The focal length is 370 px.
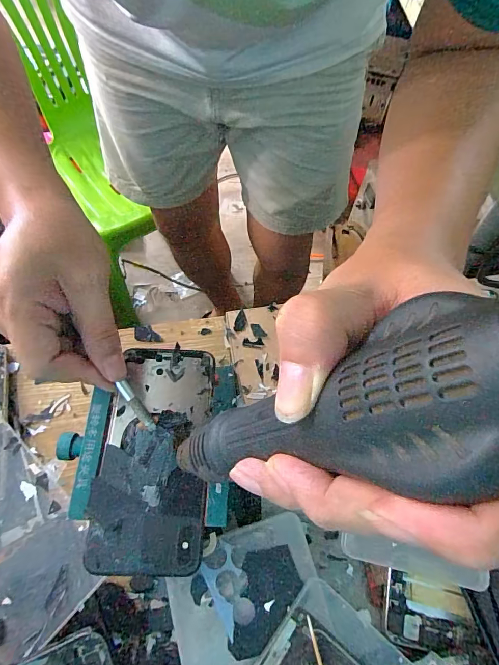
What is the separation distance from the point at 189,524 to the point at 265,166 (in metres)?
0.475

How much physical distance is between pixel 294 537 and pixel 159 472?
11.0 centimetres

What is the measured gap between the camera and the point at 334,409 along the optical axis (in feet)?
0.363

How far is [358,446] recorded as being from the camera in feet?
0.345

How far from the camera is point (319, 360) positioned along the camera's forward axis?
0.377 feet

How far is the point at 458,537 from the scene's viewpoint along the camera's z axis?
85 millimetres

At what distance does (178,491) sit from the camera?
257 millimetres

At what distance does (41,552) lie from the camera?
0.274 meters

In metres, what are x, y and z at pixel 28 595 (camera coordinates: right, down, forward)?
(-0.156, 0.185, 0.260)

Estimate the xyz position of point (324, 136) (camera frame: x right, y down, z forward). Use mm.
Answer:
(100, -263, 497)

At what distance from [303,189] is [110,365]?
16.49 inches

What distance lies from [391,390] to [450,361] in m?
0.016

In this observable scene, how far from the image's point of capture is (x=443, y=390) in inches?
3.26

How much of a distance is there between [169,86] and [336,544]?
527mm

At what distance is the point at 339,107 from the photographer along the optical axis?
46.6cm

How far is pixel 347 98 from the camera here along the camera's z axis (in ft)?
1.513

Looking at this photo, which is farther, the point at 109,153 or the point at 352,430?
the point at 109,153

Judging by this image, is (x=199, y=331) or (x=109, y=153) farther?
(x=109, y=153)

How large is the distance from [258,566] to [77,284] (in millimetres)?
227

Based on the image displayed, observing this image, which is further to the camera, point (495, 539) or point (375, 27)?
point (375, 27)

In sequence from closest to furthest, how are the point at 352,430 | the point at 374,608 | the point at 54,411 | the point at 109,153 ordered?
the point at 352,430
the point at 374,608
the point at 54,411
the point at 109,153

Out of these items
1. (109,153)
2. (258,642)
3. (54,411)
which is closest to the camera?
(258,642)

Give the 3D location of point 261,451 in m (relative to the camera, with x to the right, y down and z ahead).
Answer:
(0.005, 0.048, 0.149)
